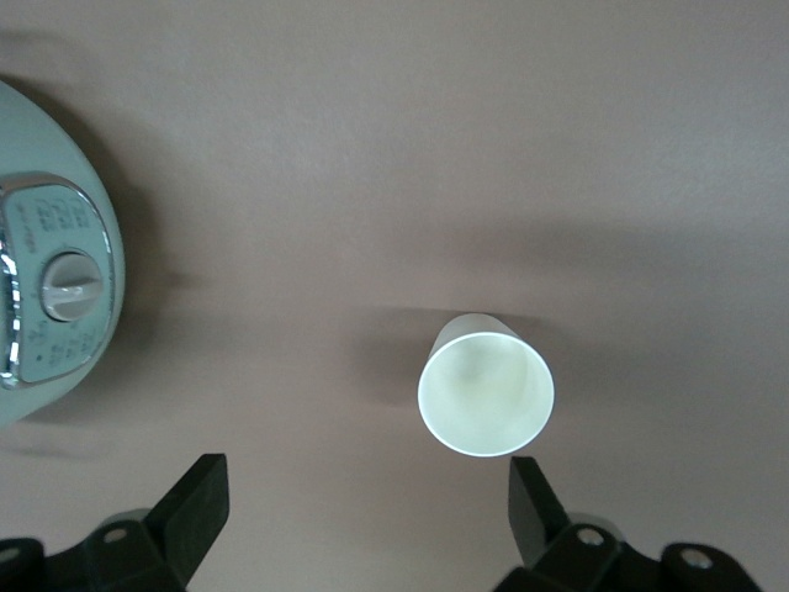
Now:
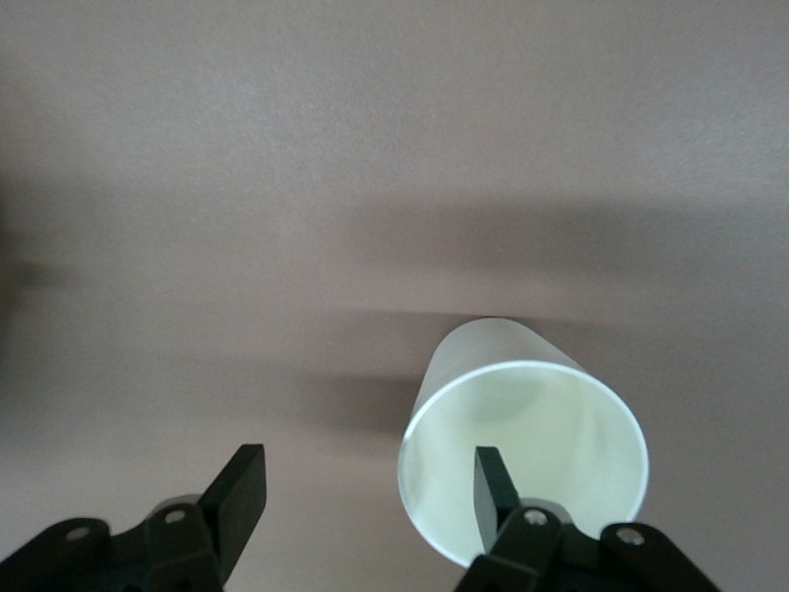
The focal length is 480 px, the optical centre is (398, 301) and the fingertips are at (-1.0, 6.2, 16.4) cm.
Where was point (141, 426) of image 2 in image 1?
[241, 383]
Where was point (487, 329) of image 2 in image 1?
[472, 318]
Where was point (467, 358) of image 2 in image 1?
[456, 332]
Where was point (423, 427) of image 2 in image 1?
[430, 376]
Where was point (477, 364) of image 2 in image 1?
[461, 334]
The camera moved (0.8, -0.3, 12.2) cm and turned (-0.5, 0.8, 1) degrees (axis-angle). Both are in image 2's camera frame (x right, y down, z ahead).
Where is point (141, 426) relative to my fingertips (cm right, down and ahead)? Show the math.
Same point in image 1: (241, 383)
Lens distortion: small
Without the rotation = (241, 383) rotated by (0.5, -0.8, -1) degrees = (235, 382)
Parallax in x = 235 − 141 = 94 px
Pixels from centre = 235 − 398 = -163 px
Depth = (focal length × move right − pixels from centre × move ahead) ÷ parallax = (480 × 0.8 − (-163) × 12.2) ÷ 94 = (384 − (-1988.6)) ÷ 94 = 2372.6 ÷ 94 = 25.2 cm
Right of the camera ≈ -13.7 cm
Down from the camera ≈ 6.6 cm
Offset = (right, down, depth) − fingertips = (-13.7, 6.6, 25.2) − (-1.0, 6.2, 16.4) = (-12.7, 0.4, 8.8) cm
Between the fingers? no
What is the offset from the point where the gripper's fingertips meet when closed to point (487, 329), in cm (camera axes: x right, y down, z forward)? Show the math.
Same point in image 1: (472, 318)
Lens distortion: small
Without the rotation = (472, 318) rotated by (0.5, -0.8, -1) degrees = (465, 313)
Parallax in x = 465 − 487 = -22 px
Pixels from centre = 465 − 398 = 67 px
Depth = (focal length × move right − pixels from centre × move ahead) ÷ parallax = (480 × 0.8 − 67 × 12.2) ÷ (-22) = (384 − 817.4) ÷ (-22) = -433.4 ÷ (-22) = 19.7 cm
Right of the camera = (x − centre x) × depth ÷ focal length = (487 − 398) × 19.7 ÷ 480 = 3.7 cm
Down from the camera = (y − centre y) × depth ÷ focal length = (329 − 301) × 19.7 ÷ 480 = 1.1 cm
Offset = (right, down, depth) − fingertips = (3.7, 1.1, 19.7) − (-1.0, 6.2, 16.4) = (4.7, -5.1, 3.3) cm
Between the fingers? no
